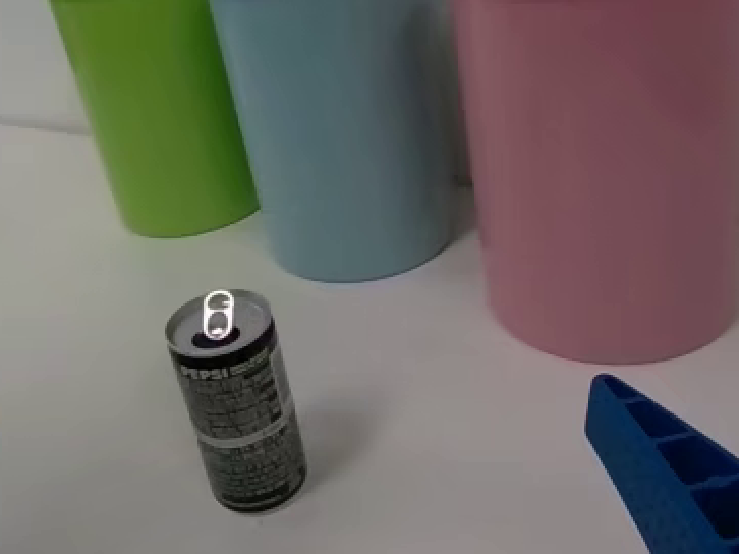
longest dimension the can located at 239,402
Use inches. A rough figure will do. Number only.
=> 5
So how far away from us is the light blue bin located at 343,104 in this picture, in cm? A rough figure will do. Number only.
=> 53
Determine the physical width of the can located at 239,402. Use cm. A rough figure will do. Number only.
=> 5
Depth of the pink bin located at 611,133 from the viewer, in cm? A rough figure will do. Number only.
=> 40
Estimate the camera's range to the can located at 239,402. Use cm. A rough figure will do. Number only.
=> 37
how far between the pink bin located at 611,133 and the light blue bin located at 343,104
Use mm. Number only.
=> 182
